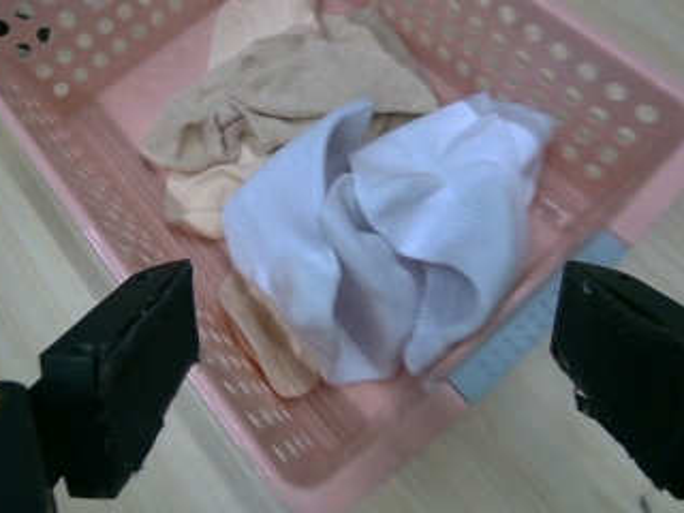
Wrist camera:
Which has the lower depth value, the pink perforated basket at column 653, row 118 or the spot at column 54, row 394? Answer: I'd say the spot at column 54, row 394.
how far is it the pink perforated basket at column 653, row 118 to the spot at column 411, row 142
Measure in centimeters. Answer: My estimate is 10.4 cm.
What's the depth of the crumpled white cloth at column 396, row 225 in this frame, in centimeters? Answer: Looks like 21.7 cm.
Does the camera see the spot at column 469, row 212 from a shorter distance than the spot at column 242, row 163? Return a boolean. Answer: true
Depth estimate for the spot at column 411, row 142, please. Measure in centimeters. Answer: The depth is 23.9 cm.
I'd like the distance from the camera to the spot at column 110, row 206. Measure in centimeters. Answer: Close to 22.7 cm.
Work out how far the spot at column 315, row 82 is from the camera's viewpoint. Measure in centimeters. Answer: The spot at column 315, row 82 sits about 26.0 cm away.
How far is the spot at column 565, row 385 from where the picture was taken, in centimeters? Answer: Depth: 22.8 cm.
